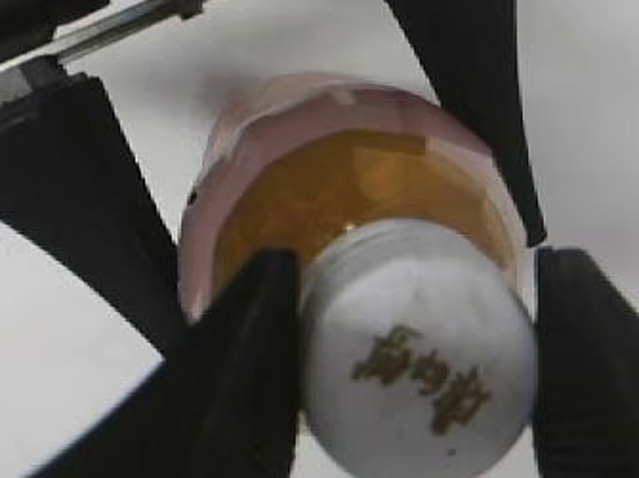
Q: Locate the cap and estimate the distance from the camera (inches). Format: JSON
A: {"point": [424, 366], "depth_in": 4.3}
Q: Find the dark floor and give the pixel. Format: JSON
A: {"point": null}
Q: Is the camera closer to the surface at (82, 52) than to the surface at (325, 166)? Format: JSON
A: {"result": false}
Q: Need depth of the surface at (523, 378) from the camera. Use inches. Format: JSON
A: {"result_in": 4.3}
